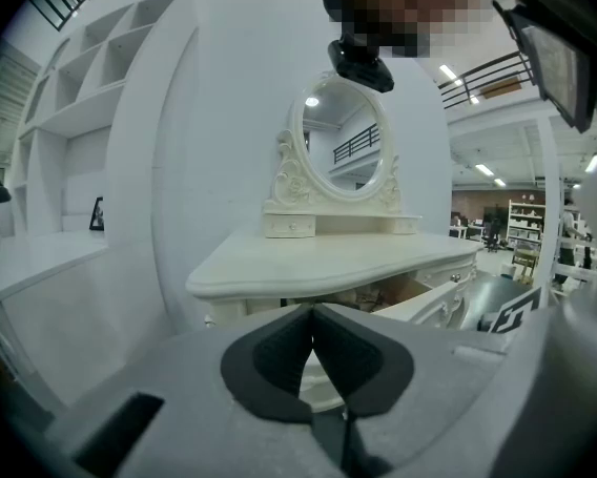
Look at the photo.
I'd like to know the distance between the surface at column 288, row 275 and the surface at column 342, row 124.
Answer: About 77.1cm apart.
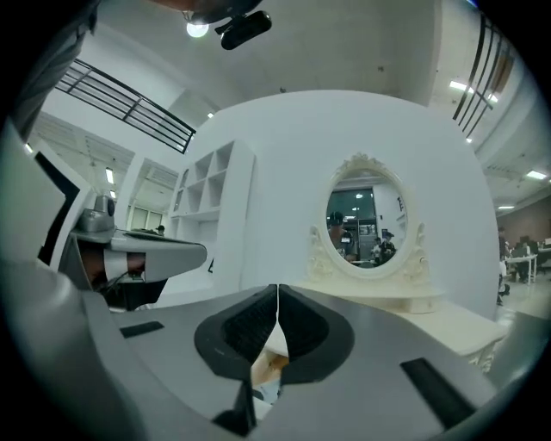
I'd like to know the distance between the surface at column 259, row 255 and the surface at column 275, row 274.
Answer: About 17.7cm apart.
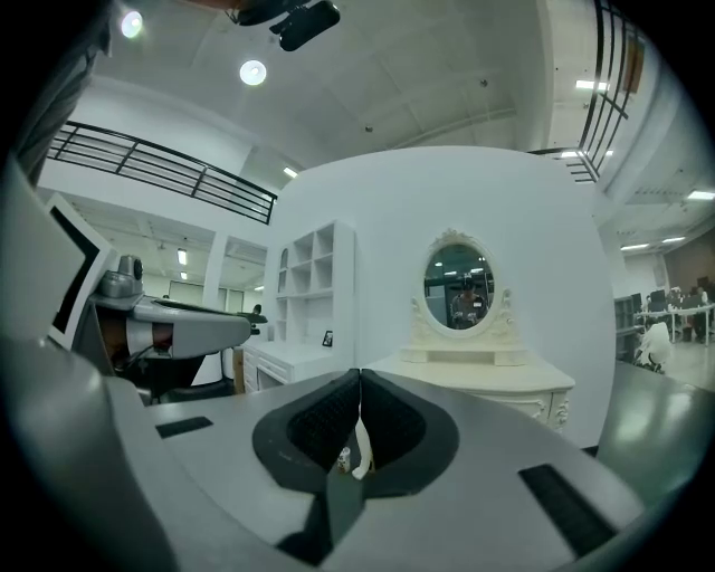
I'd like to know the distance between the surface at column 487, row 390 and the surface at column 491, row 173.
Answer: About 147.4cm apart.
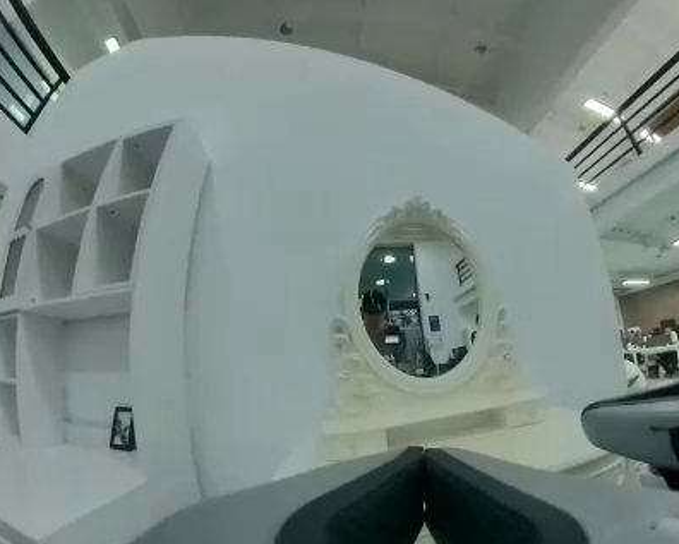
I'd like to know the distance between the surface at column 635, row 251 and the surface at column 558, row 249.
Answer: About 527.9cm apart.
